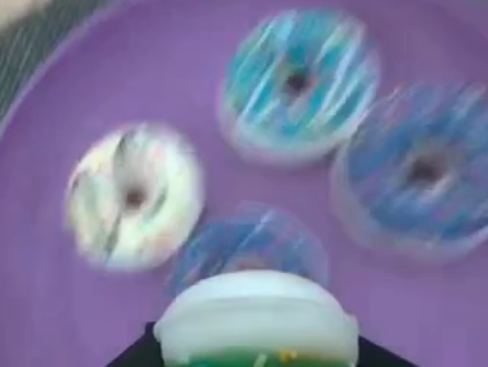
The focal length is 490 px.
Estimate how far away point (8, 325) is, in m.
0.173
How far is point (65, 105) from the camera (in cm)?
17.9
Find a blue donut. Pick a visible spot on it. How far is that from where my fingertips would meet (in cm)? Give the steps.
Where the fingertips would meet: at (248, 342), depth ≈ 10.9 cm
Blue donut: at (302, 72), depth ≈ 15.1 cm
Forward = object depth - fingertip depth = 15.1 - 10.9 = 4.2 cm
Right of the fingertips ≈ 2.1 cm
Down from the fingertips ≈ -7.6 cm
Distance = sqrt(forward^2 + right^2 + down^2) = sqrt(4.2^2 + 2.1^2 + (-7.6)^2) = 8.9 cm
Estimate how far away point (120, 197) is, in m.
0.163
